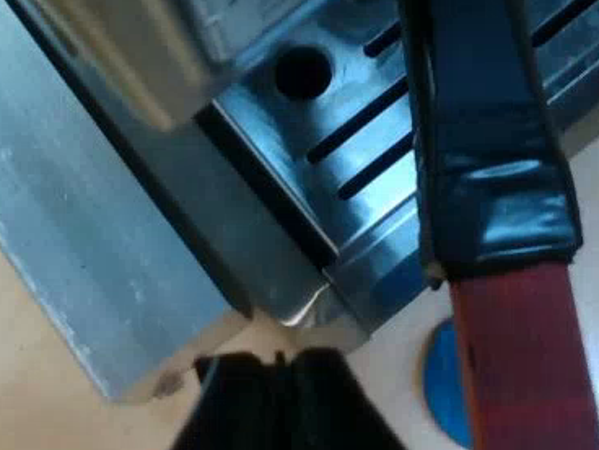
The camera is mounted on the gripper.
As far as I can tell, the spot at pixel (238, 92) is three hundred twenty-seven millimetres from the camera.
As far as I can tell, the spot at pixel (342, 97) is three hundred twenty-four millimetres from the camera.
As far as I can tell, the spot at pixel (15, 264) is three hundred thirty millimetres from the camera.
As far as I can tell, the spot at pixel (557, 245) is one hundred seventy-two millimetres from the camera.
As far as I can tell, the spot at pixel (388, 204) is three hundred seventeen millimetres from the camera.
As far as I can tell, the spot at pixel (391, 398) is three hundred sixty-two millimetres from the camera.
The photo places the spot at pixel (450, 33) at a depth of one hundred eighty millimetres.
